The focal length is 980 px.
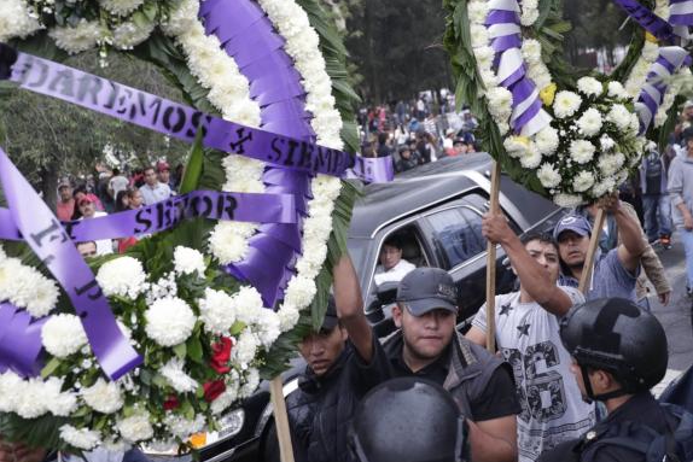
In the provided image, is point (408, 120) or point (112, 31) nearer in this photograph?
point (112, 31)

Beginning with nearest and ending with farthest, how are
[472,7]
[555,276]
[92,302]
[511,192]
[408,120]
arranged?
[92,302] < [472,7] < [555,276] < [511,192] < [408,120]

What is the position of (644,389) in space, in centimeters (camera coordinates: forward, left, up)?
(325, -98, -52)

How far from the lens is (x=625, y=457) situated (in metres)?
3.06

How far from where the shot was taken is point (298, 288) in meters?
3.16

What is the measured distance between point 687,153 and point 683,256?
3028 mm

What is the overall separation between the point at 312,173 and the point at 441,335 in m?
0.93

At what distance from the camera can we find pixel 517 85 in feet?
14.4

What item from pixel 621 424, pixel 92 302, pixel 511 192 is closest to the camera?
pixel 92 302

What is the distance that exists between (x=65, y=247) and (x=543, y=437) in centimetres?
274

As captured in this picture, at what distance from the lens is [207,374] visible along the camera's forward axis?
9.33ft

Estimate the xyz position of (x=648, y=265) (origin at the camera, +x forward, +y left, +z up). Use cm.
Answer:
(562, -173, -20)

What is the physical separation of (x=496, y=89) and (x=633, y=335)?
1.51 metres

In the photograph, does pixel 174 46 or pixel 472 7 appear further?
pixel 472 7

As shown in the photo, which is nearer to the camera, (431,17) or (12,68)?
(12,68)

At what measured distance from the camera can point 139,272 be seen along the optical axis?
110 inches

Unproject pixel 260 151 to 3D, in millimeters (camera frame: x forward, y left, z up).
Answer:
(3085, 272, 252)

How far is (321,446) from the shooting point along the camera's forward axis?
3.86m

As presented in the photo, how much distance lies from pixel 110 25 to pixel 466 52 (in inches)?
81.4

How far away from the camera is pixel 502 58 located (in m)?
4.36

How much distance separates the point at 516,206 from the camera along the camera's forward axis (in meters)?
8.63

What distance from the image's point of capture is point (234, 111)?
306 centimetres

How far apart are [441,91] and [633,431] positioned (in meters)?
47.7
